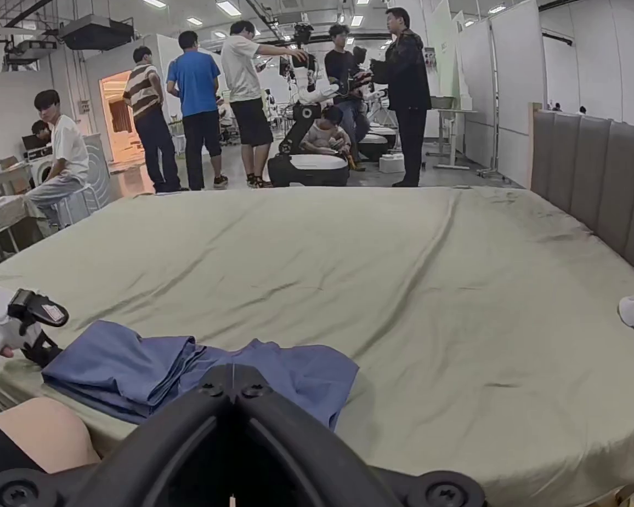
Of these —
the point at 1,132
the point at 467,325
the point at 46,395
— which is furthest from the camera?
the point at 1,132

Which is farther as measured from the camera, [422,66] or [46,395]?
[422,66]

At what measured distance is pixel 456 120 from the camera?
141.91 inches

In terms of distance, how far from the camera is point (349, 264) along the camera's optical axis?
685 mm

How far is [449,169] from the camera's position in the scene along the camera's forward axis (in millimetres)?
3748

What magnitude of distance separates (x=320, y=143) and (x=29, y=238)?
8.533 feet

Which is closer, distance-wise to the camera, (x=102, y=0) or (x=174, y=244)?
(x=174, y=244)

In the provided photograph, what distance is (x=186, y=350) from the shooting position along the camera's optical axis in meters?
0.400

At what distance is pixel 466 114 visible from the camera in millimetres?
3838

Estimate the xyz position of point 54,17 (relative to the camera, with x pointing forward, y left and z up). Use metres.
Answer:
(4.059, 5.813, 5.829)

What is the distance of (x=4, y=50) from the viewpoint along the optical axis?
11.027 ft

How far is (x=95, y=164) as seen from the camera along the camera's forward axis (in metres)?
2.462

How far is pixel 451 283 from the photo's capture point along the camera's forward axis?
0.607 m

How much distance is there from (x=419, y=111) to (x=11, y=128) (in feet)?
26.429

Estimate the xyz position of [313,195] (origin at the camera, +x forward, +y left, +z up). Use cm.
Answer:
(118.9, 1.0, 21.9)

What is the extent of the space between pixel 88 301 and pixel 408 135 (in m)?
2.659

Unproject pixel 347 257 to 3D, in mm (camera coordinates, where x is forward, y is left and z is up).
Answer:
(717, -70, -10)

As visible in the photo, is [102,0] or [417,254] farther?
[102,0]

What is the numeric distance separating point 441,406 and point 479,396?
2.34 inches

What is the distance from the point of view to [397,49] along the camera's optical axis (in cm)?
215.0

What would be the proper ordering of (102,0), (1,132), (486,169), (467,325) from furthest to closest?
(102,0)
(1,132)
(486,169)
(467,325)

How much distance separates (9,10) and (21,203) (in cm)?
679.7

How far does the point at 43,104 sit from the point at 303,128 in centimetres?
217.8
